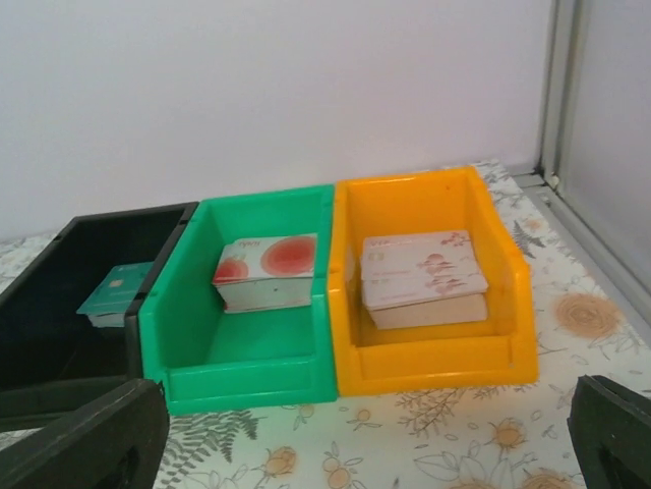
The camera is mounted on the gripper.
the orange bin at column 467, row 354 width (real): 11.9 centimetres
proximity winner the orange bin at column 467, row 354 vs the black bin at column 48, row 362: The orange bin
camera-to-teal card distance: 37.9 centimetres
